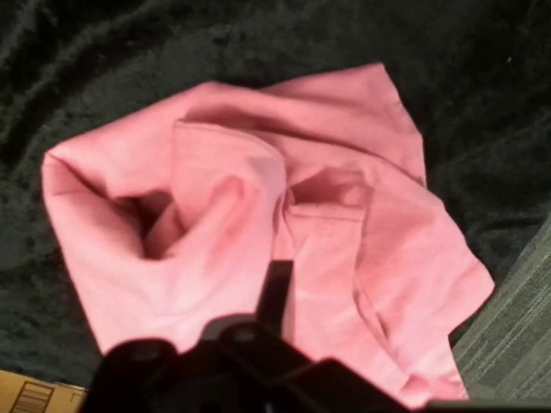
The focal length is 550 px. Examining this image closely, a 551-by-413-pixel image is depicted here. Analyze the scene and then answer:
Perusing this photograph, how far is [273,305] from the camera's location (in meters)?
0.13

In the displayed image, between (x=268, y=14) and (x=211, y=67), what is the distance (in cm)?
3.1

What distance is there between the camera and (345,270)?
0.23 m

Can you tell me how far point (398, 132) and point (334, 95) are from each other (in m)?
0.03

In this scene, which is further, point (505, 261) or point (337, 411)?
point (505, 261)

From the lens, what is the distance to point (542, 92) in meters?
0.23

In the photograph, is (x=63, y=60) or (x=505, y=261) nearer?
(x=63, y=60)

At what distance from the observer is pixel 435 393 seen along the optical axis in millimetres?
294

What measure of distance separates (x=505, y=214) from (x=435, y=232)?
45mm

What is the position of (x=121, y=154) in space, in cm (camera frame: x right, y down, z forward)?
(-5.7, -2.0, 21.5)

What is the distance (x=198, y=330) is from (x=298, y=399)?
124 millimetres

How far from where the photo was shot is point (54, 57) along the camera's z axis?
221mm

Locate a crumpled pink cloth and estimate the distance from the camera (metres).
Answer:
(323, 247), 0.219 metres

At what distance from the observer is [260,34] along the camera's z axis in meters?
0.22

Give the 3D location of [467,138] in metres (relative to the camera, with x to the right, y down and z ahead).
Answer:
(0.086, -0.031, 0.236)

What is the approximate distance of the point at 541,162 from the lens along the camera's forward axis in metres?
0.24

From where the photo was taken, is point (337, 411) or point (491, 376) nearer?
point (337, 411)

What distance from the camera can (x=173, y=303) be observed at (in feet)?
0.63
